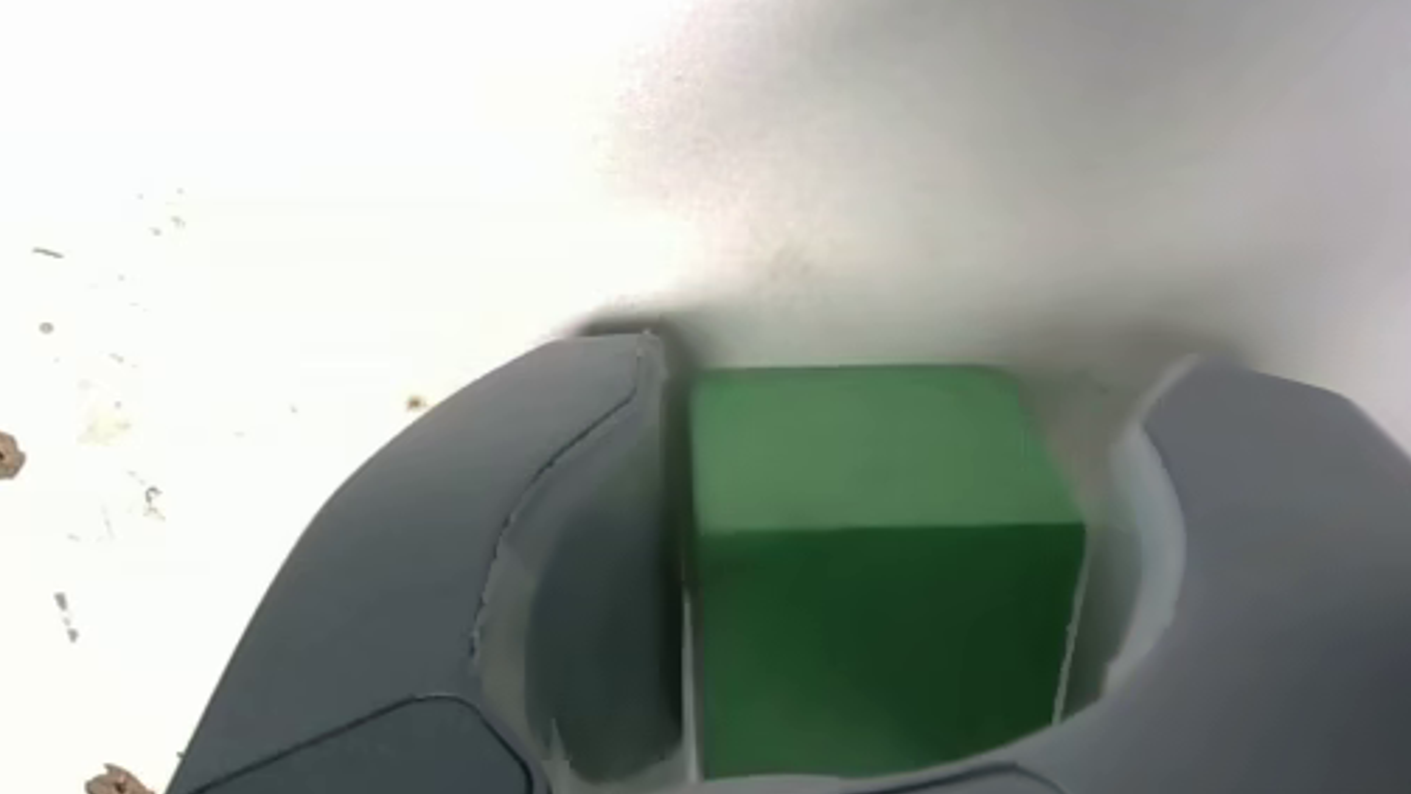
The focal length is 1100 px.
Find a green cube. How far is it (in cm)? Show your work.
Location: (887, 514)
Edges: (697, 575), (1081, 566)
Span in the image = √((1081 - 697)² + (575 - 566)²) = 384 px
Actual span ≈ 3.9 cm
Depth = focal length · actual span / span in the image = 1100 · 3.9 / 384 = 11.2 cm
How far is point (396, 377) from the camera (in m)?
0.146
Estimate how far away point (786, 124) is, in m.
0.130
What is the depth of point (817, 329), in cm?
14.2
